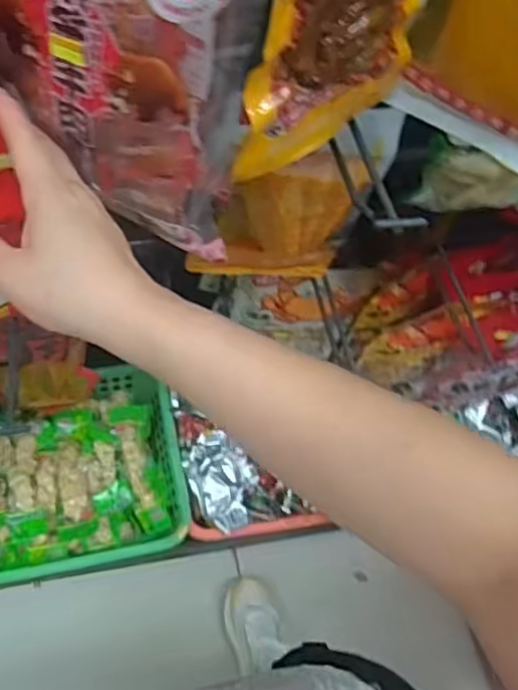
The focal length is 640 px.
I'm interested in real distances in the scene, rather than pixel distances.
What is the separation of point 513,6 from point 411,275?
523mm

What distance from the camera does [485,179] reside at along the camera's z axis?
0.703m

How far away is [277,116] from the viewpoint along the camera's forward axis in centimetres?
38.1

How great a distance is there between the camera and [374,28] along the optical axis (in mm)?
387

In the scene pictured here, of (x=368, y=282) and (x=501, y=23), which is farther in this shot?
(x=368, y=282)

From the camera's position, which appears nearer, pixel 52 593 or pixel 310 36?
pixel 310 36

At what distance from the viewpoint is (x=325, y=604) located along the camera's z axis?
1.166m

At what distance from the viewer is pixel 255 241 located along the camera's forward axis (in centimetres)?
69.5

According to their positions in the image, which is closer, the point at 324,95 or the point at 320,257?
the point at 324,95

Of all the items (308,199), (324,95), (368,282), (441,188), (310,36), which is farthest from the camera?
(368,282)

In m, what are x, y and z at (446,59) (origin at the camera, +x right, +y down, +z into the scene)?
(0.129, -0.198, 0.438)

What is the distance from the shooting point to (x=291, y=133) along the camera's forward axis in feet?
1.326

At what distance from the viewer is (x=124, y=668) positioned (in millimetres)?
1230

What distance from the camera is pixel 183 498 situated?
3.496ft

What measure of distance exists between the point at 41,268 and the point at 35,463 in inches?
32.45

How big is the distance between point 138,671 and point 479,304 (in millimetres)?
890

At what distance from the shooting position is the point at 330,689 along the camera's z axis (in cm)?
43.4

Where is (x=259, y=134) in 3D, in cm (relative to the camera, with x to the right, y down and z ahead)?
(0.0, -12.8, 37.7)

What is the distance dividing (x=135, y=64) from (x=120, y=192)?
93 mm

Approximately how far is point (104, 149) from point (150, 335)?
0.123m

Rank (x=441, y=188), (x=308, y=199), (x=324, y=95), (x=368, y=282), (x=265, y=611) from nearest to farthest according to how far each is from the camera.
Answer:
(x=324, y=95)
(x=308, y=199)
(x=441, y=188)
(x=368, y=282)
(x=265, y=611)

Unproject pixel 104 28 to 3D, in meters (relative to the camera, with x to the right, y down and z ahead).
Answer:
(-0.070, -0.144, 0.272)

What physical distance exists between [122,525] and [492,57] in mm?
904
